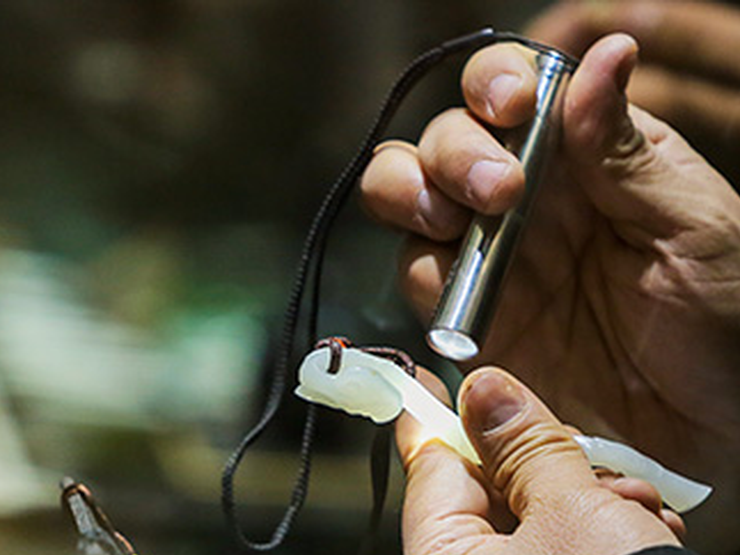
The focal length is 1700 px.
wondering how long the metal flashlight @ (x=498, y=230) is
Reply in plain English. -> Estimated 9.0 centimetres.
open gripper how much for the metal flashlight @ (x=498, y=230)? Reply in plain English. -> roughly 1.3 centimetres
